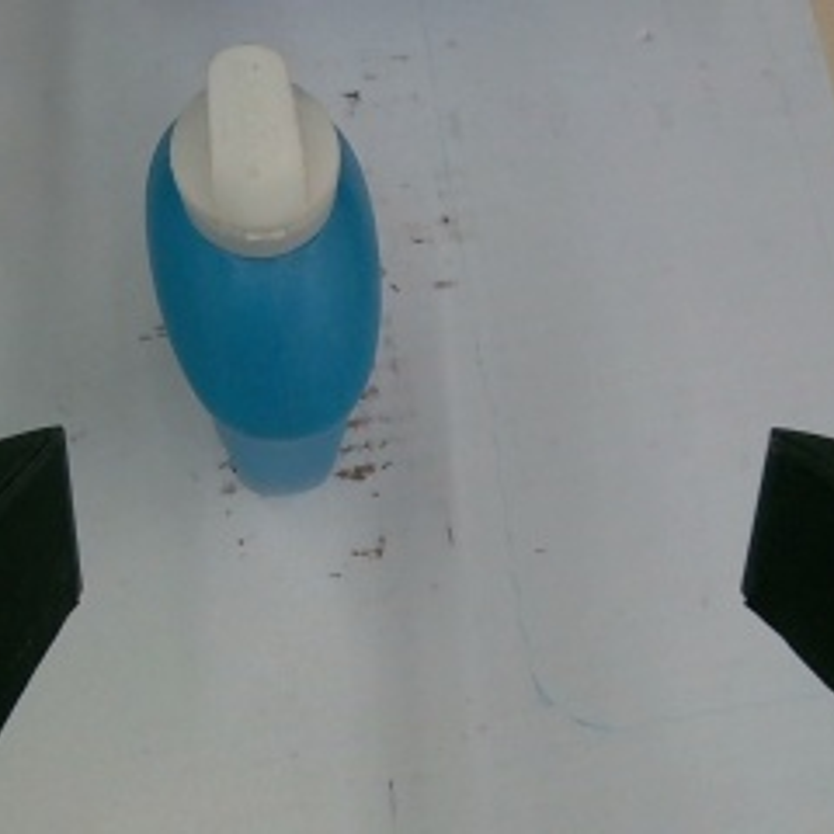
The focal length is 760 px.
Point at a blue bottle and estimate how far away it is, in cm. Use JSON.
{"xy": [262, 227], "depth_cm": 14.6}
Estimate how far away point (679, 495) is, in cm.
33.0
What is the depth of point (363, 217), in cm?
17.0
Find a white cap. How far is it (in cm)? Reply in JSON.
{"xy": [255, 147], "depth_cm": 14.0}
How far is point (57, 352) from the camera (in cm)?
32.4
